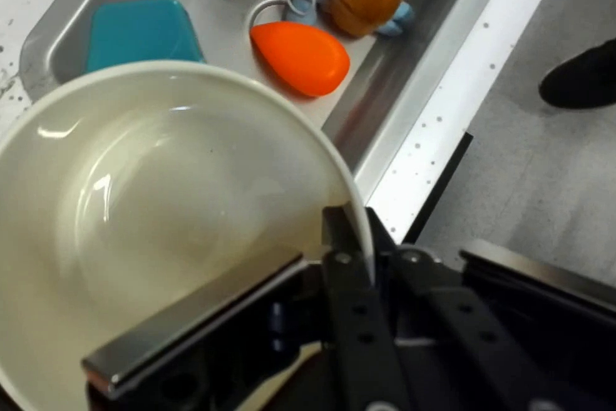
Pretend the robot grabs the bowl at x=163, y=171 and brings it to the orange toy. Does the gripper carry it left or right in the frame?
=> right
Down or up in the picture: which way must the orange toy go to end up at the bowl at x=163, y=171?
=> down
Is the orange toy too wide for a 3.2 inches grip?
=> No
